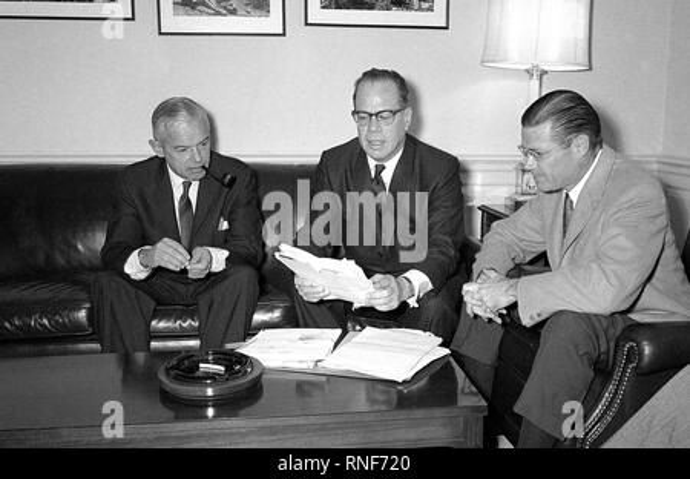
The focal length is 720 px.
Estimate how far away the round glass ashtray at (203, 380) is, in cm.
175.8
